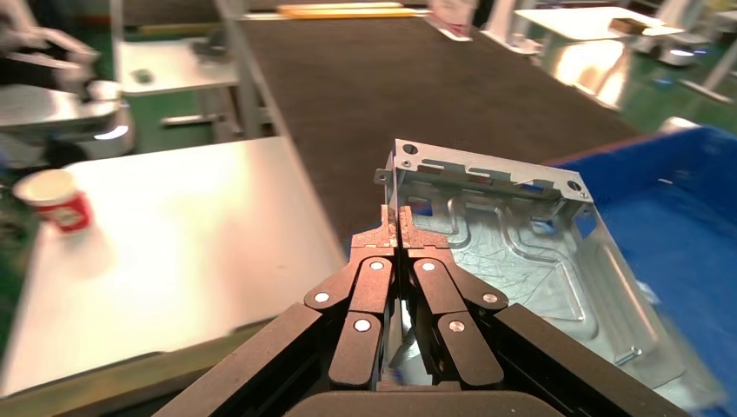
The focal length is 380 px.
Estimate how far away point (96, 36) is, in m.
2.991
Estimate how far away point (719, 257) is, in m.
0.446
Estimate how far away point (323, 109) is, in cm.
73.3
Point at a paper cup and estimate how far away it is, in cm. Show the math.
Pixel: (47, 190)
Endpoints: (42, 216), (73, 178)
Size in pixels = sqrt((73 - 42)^2 + (216 - 178)^2) = 49 px
Real size: about 8.4 cm
Distance = focal length * real size / size in pixels = 380 * 8.4 / 49 = 65.1 cm
